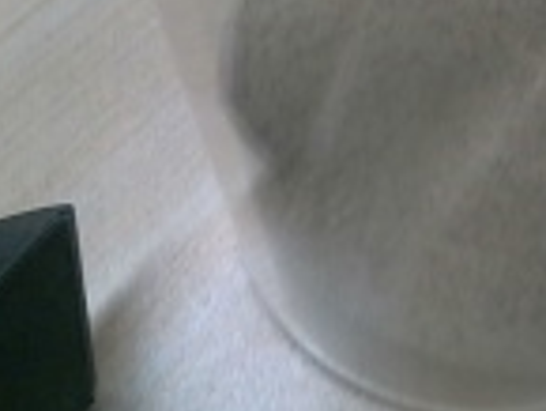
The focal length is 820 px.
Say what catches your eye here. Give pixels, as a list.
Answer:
- jar (495, 107)

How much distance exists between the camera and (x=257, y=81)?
10.9 centimetres

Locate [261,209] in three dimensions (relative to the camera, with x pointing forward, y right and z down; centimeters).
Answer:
(10.3, -0.1, 0.0)

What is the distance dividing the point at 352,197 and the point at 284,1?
1.31 inches

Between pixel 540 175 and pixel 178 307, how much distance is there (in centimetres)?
5.0

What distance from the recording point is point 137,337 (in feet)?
0.36

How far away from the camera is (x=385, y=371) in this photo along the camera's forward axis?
0.305ft

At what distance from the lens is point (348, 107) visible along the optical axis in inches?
4.07

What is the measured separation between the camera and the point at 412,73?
4.08 inches

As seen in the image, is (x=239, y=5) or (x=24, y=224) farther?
(x=239, y=5)

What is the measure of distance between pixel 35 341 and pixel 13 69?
0.06 m

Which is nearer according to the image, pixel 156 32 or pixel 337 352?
pixel 337 352

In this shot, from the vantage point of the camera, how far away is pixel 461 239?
0.308ft

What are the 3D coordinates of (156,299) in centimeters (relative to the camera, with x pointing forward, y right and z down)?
(11.1, -1.5, 1.2)

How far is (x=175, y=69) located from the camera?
122 millimetres

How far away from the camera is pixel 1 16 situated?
13.3 cm

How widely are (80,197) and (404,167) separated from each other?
0.154 feet
